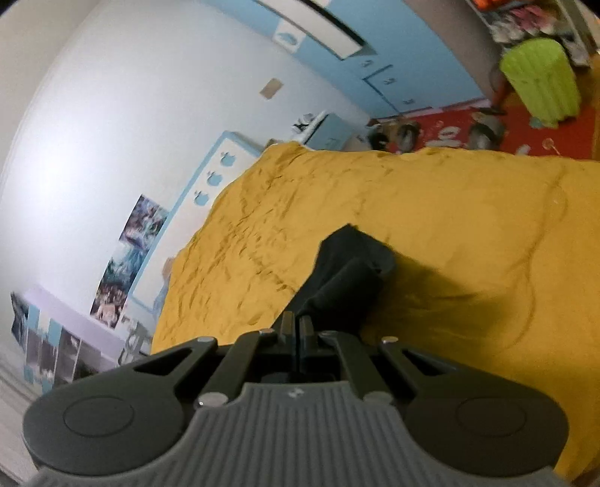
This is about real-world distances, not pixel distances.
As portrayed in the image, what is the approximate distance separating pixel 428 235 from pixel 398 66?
1411mm

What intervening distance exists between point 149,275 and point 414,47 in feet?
7.788

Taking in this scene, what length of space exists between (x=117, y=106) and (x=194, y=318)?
175.1 cm

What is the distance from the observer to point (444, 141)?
1247 millimetres

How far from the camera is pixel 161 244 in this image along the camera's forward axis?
78.67 inches

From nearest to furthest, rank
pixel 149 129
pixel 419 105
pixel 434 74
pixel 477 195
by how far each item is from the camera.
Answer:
pixel 477 195 → pixel 434 74 → pixel 419 105 → pixel 149 129

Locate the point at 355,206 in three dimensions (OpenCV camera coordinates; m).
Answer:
(0.104, -0.080, 0.493)

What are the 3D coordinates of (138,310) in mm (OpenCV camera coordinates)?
(-1398, 524, 2132)

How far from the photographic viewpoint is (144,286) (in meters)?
2.067

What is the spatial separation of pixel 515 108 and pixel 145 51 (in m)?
2.464

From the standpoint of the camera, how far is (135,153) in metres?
1.778

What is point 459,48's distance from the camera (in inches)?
32.38

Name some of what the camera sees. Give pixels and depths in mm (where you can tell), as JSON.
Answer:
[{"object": "green bin", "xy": [540, 81]}, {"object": "pants", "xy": [345, 277]}, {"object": "quilt", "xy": [469, 225], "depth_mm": 243}, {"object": "red mat", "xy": [525, 131]}]

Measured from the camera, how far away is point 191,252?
163.4 cm

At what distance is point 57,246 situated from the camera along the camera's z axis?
5.813ft

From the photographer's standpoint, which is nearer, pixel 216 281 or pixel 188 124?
pixel 216 281

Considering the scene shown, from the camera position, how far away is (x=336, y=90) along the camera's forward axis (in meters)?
1.948
